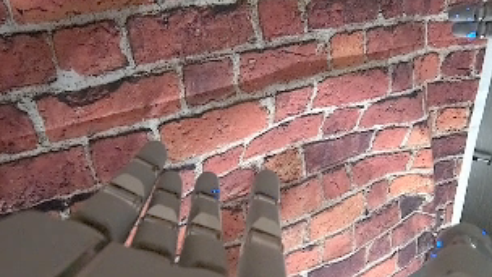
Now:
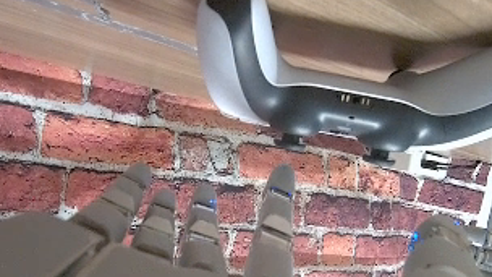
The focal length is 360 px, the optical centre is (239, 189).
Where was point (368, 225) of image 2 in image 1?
[377, 16]
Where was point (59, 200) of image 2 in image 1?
[53, 65]
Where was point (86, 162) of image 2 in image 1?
[65, 19]
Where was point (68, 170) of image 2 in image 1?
[50, 32]
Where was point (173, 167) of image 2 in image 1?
out of view
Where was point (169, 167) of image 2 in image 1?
[151, 1]
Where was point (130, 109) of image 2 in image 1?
out of view
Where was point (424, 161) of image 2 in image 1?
out of view
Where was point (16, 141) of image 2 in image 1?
out of view
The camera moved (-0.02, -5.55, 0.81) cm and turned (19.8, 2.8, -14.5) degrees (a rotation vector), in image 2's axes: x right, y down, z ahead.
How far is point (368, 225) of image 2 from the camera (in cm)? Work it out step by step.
Match in image 1: (377, 16)
Lens distortion: small, but non-square pixels can throw off triangulation
Depth ≈ 75.7 cm
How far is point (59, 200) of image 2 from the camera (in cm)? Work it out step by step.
Match in image 1: (53, 65)
Lens distortion: small, but non-square pixels can throw off triangulation
Depth ≈ 48.0 cm
